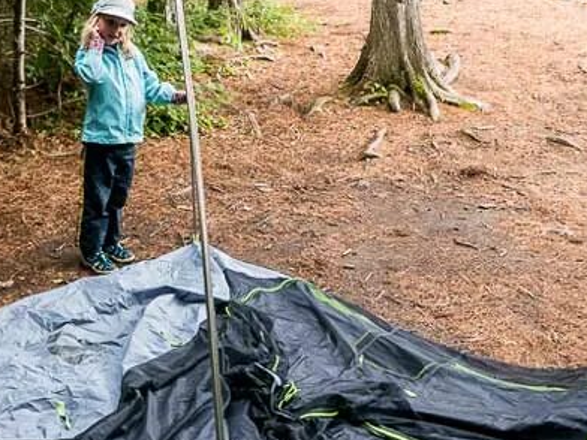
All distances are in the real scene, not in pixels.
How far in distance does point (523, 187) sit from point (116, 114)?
2.98 m

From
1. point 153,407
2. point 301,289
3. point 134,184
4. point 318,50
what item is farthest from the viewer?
point 318,50

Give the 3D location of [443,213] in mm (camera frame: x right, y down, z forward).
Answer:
(900, -50, 5432)

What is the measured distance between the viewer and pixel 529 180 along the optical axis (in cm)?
601

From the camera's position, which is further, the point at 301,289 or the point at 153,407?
the point at 301,289

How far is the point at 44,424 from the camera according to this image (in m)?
3.02

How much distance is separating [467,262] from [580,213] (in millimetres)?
1121

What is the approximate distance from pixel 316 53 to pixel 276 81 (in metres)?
0.98

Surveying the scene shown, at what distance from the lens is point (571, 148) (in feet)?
21.7

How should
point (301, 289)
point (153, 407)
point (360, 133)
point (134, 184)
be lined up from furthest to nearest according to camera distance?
point (360, 133) > point (134, 184) > point (301, 289) > point (153, 407)

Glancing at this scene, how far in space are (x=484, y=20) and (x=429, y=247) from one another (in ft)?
18.4

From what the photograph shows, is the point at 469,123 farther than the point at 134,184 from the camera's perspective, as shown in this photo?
Yes

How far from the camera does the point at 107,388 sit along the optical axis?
3.28m

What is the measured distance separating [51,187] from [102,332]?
6.78 feet

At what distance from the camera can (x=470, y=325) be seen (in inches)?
163

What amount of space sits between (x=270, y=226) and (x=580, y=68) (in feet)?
15.2

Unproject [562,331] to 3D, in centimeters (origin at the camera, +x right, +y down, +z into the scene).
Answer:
(120, 50, 414)

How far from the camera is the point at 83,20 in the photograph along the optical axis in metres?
6.24

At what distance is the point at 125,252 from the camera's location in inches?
179

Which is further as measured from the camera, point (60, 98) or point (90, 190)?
point (60, 98)

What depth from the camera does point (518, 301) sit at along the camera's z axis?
14.4ft

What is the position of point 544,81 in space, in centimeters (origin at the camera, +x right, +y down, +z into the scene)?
(225, -127, 812)

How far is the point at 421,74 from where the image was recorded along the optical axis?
7166 mm
